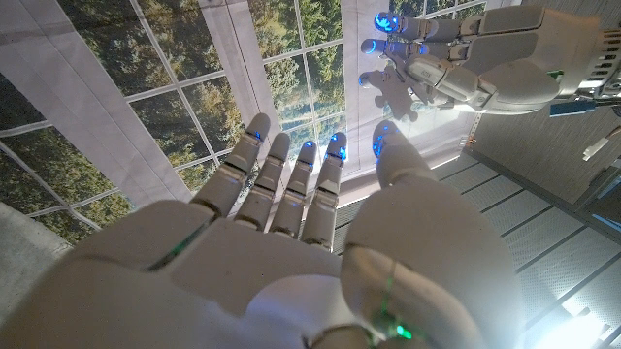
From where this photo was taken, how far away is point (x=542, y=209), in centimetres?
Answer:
About 162.1 centimetres
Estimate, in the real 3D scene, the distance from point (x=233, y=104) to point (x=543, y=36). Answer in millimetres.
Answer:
About 590 millimetres
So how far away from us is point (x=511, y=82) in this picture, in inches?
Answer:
About 7.0 inches
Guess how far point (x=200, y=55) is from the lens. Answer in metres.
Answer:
About 0.509 metres
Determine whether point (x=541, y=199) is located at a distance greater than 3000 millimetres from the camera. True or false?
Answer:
False
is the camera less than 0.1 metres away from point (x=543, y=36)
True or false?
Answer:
False
